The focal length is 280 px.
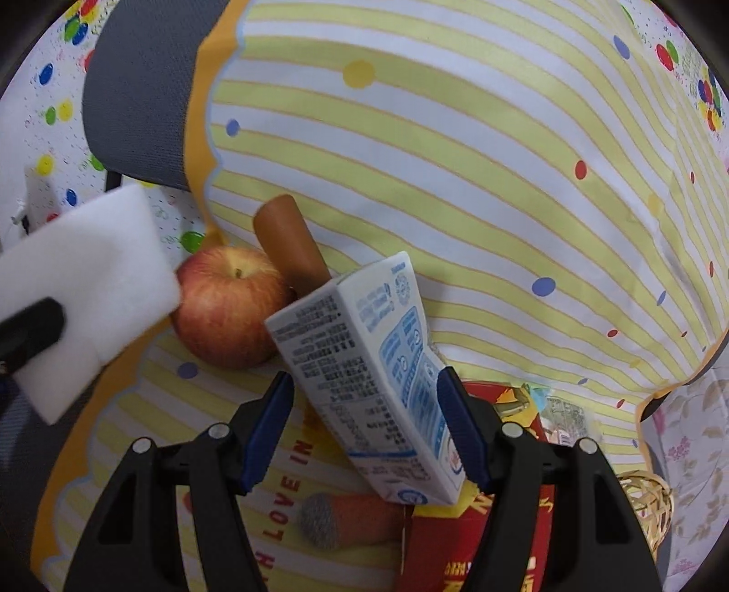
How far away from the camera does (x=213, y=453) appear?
0.063 metres

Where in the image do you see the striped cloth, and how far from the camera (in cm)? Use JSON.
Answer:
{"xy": [454, 159], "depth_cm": 10.5}

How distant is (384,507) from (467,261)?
0.432 ft

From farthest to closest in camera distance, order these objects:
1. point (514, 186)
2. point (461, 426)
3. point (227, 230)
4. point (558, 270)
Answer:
point (227, 230) → point (558, 270) → point (514, 186) → point (461, 426)

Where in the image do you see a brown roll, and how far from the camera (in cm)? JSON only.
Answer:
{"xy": [289, 246], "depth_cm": 13.6}

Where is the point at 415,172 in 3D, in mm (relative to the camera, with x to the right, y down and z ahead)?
(23, -60, 113)

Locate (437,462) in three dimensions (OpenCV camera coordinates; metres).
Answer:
(0.029, 0.061, 0.095)

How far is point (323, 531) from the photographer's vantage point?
0.318 ft

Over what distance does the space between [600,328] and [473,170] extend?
15.7 centimetres

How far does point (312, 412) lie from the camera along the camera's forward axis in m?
0.155

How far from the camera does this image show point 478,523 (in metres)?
0.093

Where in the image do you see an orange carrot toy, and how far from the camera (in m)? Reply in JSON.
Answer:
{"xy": [347, 519], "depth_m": 0.103}

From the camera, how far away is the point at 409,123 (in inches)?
3.95

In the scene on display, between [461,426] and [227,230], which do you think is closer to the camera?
[461,426]

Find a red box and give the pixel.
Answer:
[479,546]

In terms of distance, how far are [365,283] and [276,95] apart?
0.339 feet

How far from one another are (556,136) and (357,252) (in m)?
0.119

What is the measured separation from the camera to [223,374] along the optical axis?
158 millimetres

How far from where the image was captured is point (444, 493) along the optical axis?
0.095 meters

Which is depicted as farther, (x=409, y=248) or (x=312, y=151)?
(x=409, y=248)

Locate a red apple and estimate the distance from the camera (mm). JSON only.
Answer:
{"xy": [225, 307], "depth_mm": 130}

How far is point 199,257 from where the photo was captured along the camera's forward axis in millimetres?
142
